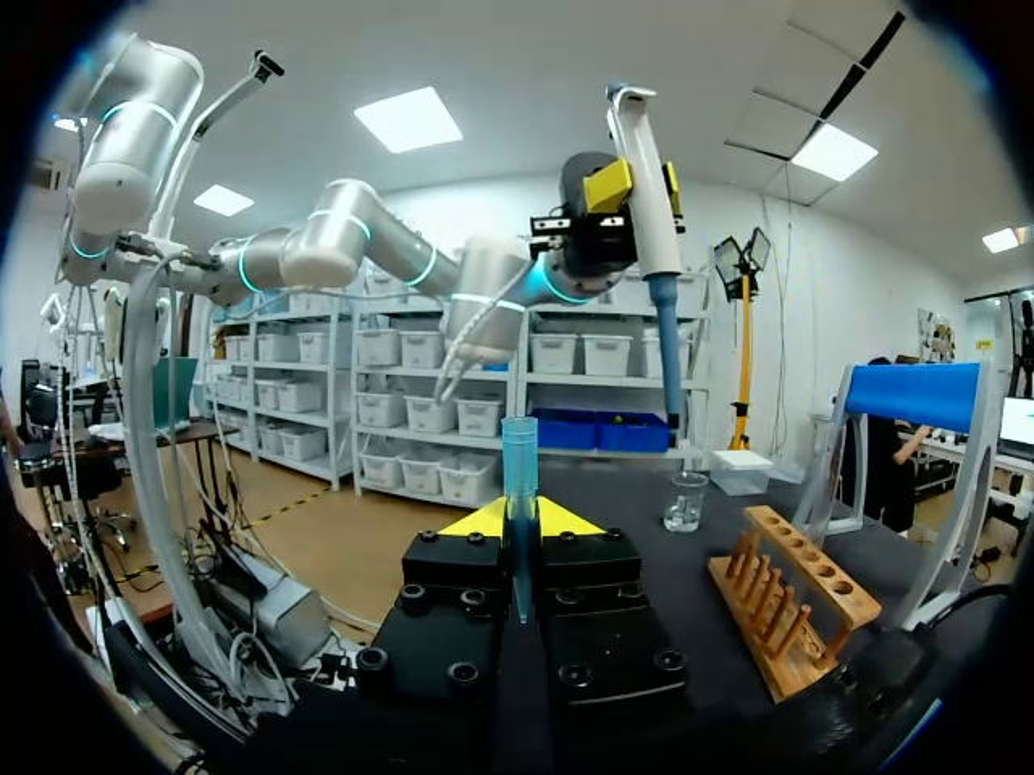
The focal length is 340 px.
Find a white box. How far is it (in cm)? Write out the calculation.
Pixel: (551, 347)
Edge pixels: (533, 352), (575, 354)
Apparent span = √((575 - 533)² + (354 - 352)²) = 42 px
True span ≈ 24.8 cm
Distance = focal length · true span / apparent span = 340 · 24.8 / 42 = 200.8 cm
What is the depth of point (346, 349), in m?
2.459
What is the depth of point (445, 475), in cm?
206.2
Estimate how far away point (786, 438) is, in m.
2.106
